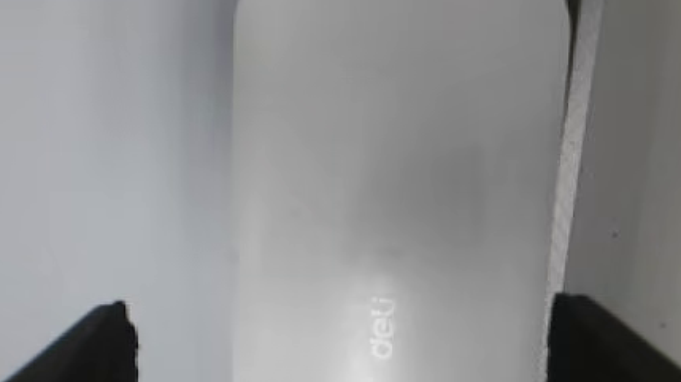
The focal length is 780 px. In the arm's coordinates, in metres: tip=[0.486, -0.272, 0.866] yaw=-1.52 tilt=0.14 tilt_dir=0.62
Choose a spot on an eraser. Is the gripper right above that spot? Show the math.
Eraser: at (388, 233)
Where the gripper would land: (346, 268)
Gap right in the picture ≈ 0.008 m
Gap up in the picture ≈ 0.008 m
Picture right, in the arm's axes = (cos(yaw), sin(yaw)) = (cos(-1.52), sin(-1.52)) = (0.051, -0.999)
Picture up, in the arm's axes = (-sin(yaw), cos(yaw)) = (0.999, 0.051)
Move = gap right · picture right + gap up · picture up = 0.008 · (0.051, -0.999) + 0.008 · (0.999, 0.051) = (0.008, -0.008) m
New position = tip + move = (0.486, -0.272) + (0.008, -0.008) = (0.494, -0.280) m
Length of the move = √(0.008² + (-0.008)²) = 0.011 m
Lined up (within 0.02 m)? 0.011 < 0.02, so yes
